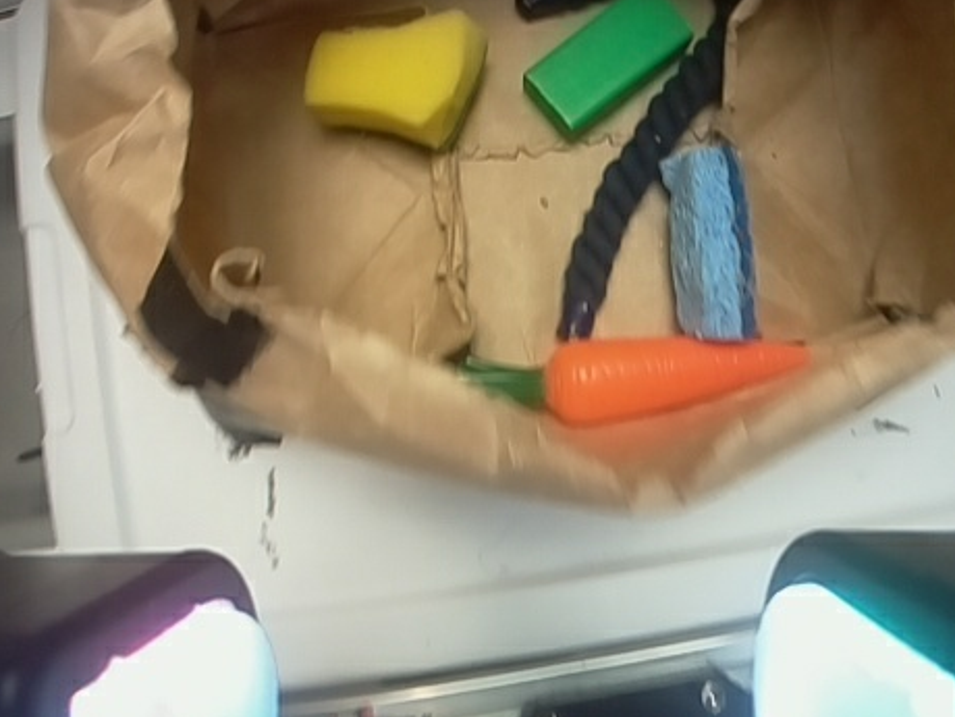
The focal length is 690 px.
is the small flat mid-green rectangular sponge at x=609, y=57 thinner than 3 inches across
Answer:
yep
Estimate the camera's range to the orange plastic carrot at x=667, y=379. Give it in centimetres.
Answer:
23.4 centimetres
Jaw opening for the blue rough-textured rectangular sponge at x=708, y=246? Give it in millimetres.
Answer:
28 millimetres
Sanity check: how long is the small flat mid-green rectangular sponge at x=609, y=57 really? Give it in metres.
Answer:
0.065 metres
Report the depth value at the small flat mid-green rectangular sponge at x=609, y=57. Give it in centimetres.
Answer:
25.4 centimetres
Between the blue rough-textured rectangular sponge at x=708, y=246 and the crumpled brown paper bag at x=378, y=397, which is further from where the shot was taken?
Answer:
the blue rough-textured rectangular sponge
